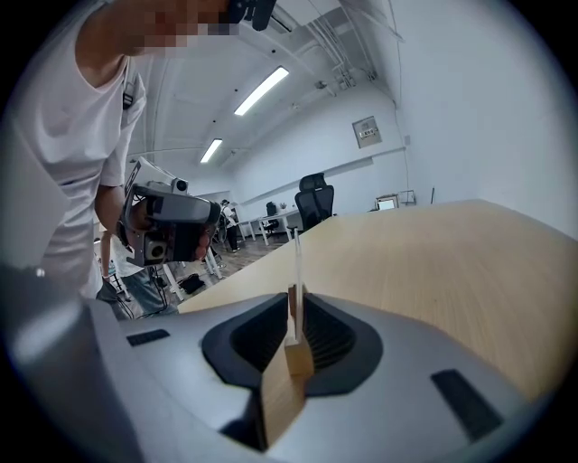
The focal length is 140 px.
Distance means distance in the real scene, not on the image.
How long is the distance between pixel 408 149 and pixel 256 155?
3.994 metres

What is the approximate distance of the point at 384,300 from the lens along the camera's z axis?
0.183 m

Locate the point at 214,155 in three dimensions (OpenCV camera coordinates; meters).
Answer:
(-2.660, -2.491, 3.940)

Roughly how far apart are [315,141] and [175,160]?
4.402 meters

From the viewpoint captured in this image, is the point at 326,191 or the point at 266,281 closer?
the point at 266,281

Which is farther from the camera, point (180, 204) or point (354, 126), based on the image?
point (354, 126)

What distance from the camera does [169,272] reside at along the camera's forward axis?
167.5 centimetres

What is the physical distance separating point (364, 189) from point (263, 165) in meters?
2.973

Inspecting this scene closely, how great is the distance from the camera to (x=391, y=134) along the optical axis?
1.851 m

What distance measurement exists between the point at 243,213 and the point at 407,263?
582.2 cm

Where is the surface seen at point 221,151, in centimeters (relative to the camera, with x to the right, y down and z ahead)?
(-235.0, -254.6, 386.9)

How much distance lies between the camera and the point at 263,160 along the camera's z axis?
385.7cm

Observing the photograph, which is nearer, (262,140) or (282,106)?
(282,106)

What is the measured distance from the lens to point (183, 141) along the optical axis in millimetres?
2732

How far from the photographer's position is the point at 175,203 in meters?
0.112

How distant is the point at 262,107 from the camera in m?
2.490

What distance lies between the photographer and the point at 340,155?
8.428ft
